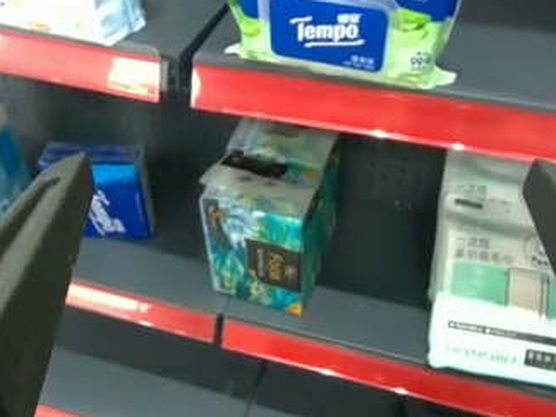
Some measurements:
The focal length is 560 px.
How much is the distance from the blue-and-green wipes packet at (342, 2) to the point at (423, 407), in metres? Number only.
0.840

please estimate depth for the point at (423, 407)
Report lengths in metres. Number only.
1.045

What depth does the camera see the point at (57, 124) at, in metres? Number only.
1.000

Work out how far the blue-and-green wipes packet at (342, 2) is from the camera's viewpoint. Report lengths in metres. Number only.
0.424

Looking at this photo, would you say the point at (218, 371) is nearer to the camera than the point at (424, 326)? Write 1 for yes and 0 for no.
0

Is the distance from the camera to the point at (66, 114) smaller than the distance from the camera to the point at (107, 328)? Write 1 for yes and 0 for no.
1

From the point at (254, 96), how far is the point at (57, 124), in metres? Number only.
0.626

Along the viewing direction, how far away is the point at (254, 96), in metres? Number only.
0.498

